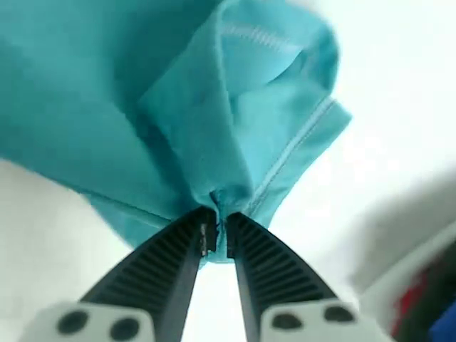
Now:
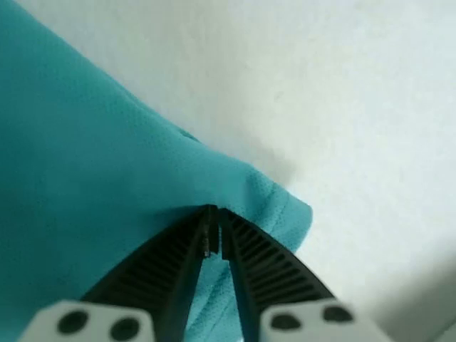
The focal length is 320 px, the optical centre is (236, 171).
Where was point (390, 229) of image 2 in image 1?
[417, 136]
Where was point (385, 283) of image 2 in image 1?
[406, 180]
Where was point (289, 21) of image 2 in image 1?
out of view
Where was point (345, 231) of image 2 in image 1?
[380, 134]
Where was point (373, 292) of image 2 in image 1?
[396, 187]
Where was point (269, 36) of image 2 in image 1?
out of view
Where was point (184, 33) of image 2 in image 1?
out of view
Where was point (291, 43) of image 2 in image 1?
out of view
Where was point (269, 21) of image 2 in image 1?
out of view
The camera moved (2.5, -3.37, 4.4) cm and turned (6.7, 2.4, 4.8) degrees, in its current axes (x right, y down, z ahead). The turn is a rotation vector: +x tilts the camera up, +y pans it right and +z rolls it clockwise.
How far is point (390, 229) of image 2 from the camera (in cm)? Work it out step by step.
Same point in image 1: (417, 136)
Lens distortion: small
With the camera's turn undone = (417, 136) rotated by (-6.7, -2.4, -4.8) degrees = (396, 160)
Parallax in y = 160 - 229 = -69 px
Pixels from centre = 160 - 171 = -11 px
Depth = (focal length * move down - pixels from centre * move ahead) / parallax = (320 * (-3.37) - (-11) * 4.4) / (-69) = (-1078.4 - (-48.4)) / (-69) = -1030 / (-69) = 14.9 cm
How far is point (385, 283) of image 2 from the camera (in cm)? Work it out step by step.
Same point in image 1: (406, 180)
Lens distortion: small
With the camera's turn undone = (406, 180) rotated by (-6.7, -2.4, -4.8) degrees = (392, 204)
Parallax in y = 204 - 283 = -79 px
Pixels from centre = 204 - 171 = 33 px
Depth = (focal length * move down - pixels from centre * move ahead) / parallax = (320 * (-3.37) - 33 * 4.4) / (-79) = (-1078.4 - 145.2) / (-79) = -1223.6 / (-79) = 15.5 cm
